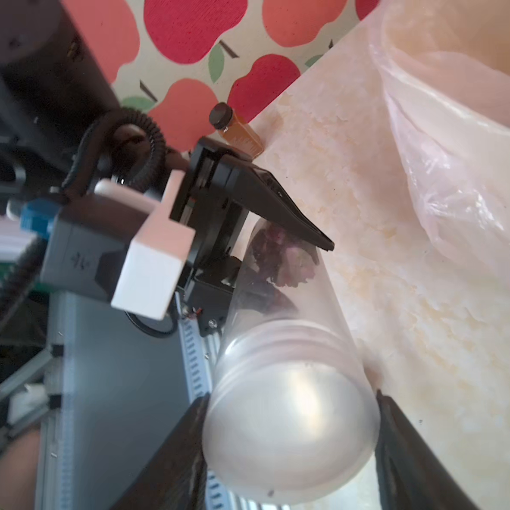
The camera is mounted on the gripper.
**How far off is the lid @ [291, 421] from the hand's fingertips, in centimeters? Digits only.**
1.1

